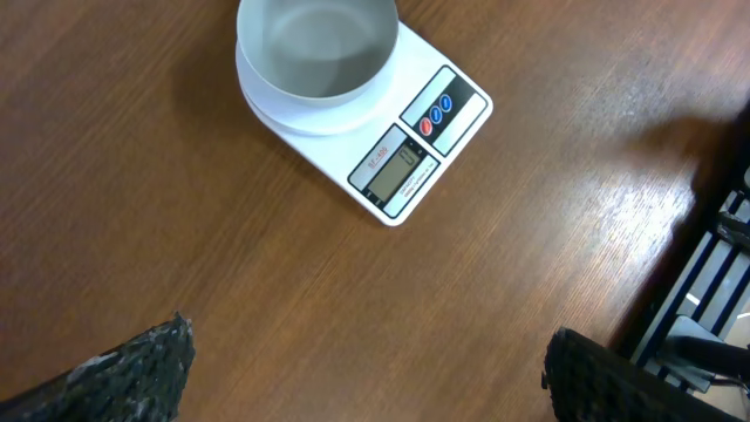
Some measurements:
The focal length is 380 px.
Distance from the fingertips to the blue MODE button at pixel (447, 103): 29.2 cm.
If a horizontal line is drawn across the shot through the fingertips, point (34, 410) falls below it.
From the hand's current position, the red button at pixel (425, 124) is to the right.
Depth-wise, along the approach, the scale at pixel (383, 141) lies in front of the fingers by 25.9 cm.
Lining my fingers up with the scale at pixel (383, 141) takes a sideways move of 0.7 cm right.
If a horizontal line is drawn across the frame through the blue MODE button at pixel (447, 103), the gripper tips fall below it.
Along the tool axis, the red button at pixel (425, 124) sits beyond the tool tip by 27.2 cm.
